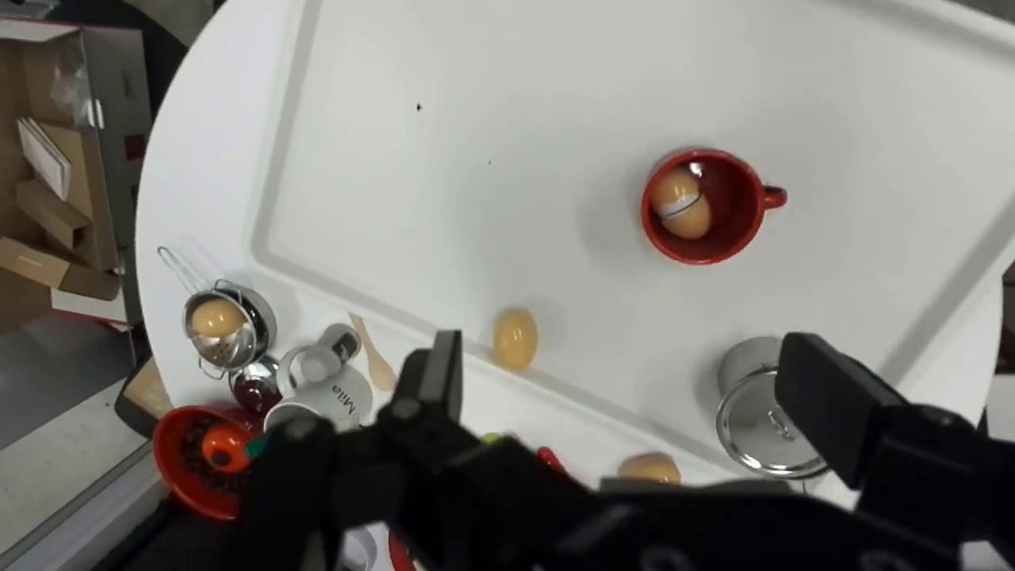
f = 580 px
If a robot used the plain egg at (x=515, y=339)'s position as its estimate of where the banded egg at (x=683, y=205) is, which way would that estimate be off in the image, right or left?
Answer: left
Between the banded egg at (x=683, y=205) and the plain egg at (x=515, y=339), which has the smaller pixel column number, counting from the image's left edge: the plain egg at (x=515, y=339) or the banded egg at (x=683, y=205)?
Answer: the plain egg
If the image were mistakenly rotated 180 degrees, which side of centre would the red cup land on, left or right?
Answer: left
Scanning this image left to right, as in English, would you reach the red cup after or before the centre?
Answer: after
